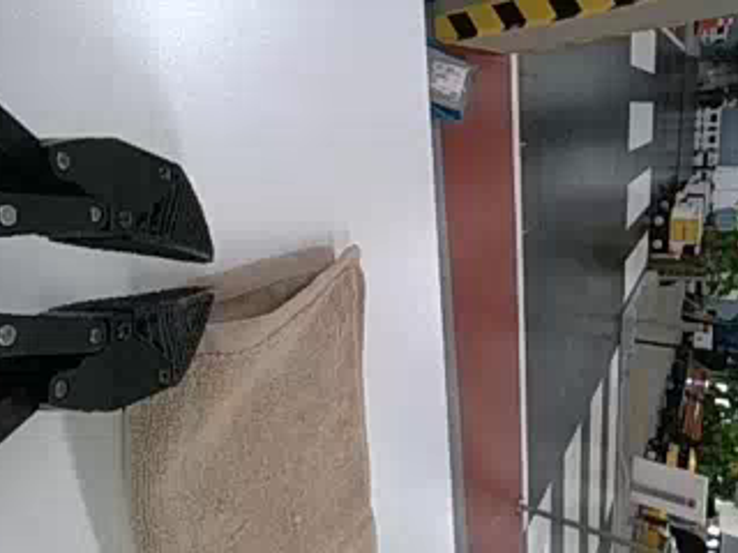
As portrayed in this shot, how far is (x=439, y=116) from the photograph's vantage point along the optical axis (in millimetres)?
1976

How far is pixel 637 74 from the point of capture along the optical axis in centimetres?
598.0

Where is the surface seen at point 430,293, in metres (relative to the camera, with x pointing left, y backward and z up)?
(-0.055, -0.446, -0.015)

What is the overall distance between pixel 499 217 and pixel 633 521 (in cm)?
673.7

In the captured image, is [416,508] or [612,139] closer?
[416,508]

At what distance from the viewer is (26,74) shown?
194 millimetres

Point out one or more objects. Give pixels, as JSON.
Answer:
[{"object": "towel", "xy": [273, 425]}]

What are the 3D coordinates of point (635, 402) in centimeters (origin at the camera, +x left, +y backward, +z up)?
(-389.1, -716.9, -183.6)

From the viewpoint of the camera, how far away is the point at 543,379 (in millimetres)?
3587

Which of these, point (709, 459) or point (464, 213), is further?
point (709, 459)

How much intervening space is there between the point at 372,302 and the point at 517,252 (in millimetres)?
2713

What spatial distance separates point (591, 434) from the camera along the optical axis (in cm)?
510.2

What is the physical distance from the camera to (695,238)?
738.1cm

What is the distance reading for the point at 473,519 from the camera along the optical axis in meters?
2.698

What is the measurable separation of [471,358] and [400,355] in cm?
217.6

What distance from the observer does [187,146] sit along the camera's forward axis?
0.249 m

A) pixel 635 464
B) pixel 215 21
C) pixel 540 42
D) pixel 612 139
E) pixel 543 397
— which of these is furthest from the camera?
pixel 635 464

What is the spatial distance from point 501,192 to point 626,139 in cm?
389.4
